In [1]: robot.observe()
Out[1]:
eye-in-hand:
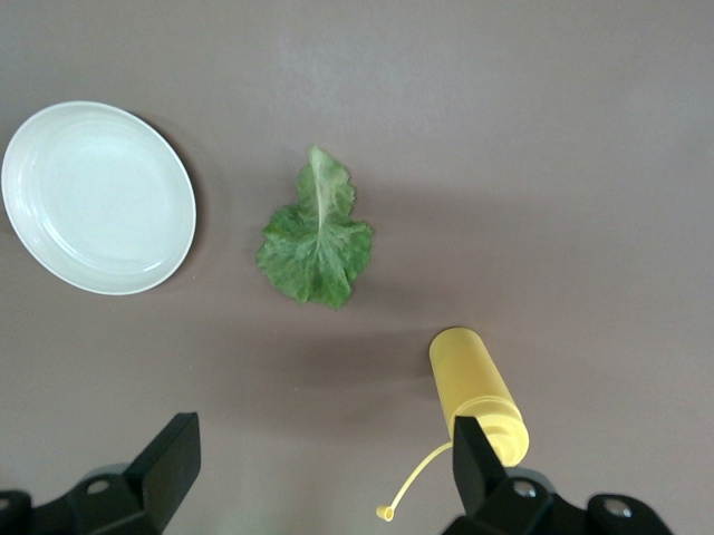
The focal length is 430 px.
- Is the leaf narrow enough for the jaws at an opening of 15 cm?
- Yes
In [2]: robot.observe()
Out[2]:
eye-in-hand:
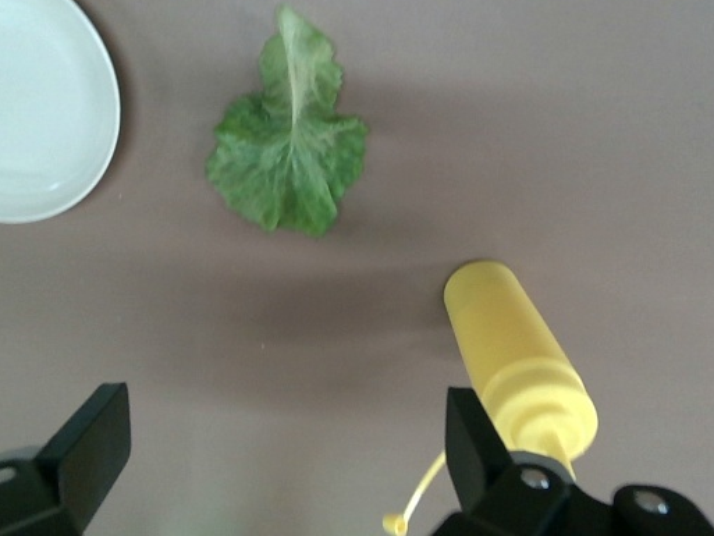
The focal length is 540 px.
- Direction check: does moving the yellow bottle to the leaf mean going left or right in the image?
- Left
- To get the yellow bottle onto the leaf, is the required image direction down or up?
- Up
